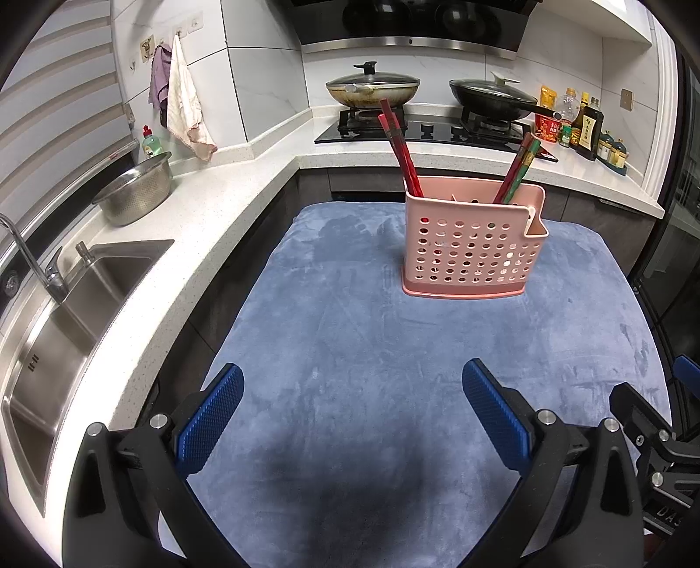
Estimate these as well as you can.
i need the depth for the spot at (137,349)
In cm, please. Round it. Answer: 25cm
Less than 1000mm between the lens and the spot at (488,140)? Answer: yes
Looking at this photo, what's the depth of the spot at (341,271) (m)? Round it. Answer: 0.40m
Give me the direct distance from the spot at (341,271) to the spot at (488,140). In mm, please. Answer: 659mm
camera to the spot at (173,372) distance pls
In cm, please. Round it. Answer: 31cm
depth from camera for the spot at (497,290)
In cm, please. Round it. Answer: 33cm
